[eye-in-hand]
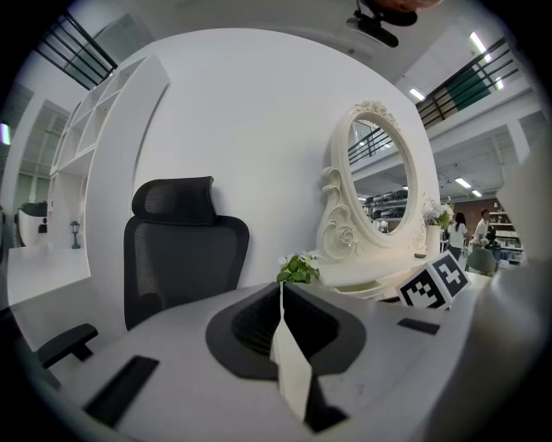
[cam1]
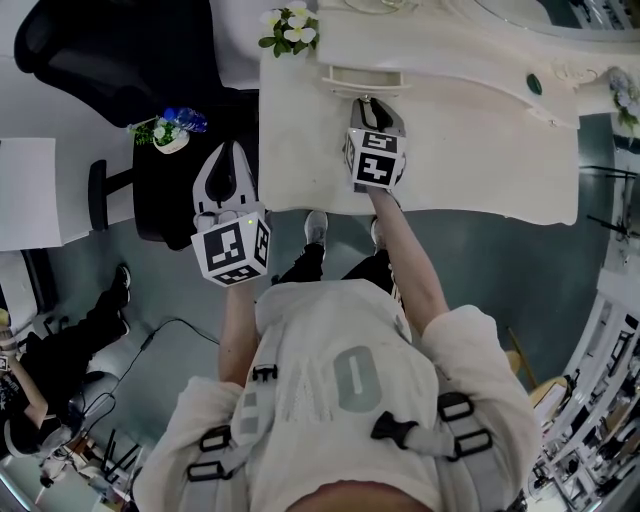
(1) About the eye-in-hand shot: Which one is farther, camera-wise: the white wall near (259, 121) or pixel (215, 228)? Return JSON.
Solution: {"result": "white wall near (259, 121)"}
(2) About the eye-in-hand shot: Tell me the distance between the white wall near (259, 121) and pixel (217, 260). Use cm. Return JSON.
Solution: {"result_cm": 56.5}
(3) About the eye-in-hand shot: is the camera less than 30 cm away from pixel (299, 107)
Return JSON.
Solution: {"result": false}
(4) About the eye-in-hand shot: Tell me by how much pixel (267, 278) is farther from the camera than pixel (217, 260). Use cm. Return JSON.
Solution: {"result_cm": 11.5}
